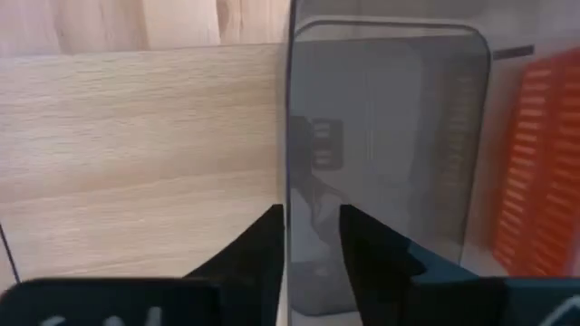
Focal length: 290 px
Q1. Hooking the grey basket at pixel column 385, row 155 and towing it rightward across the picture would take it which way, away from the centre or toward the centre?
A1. Away from the centre

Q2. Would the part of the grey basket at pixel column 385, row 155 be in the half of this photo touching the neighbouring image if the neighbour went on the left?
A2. No

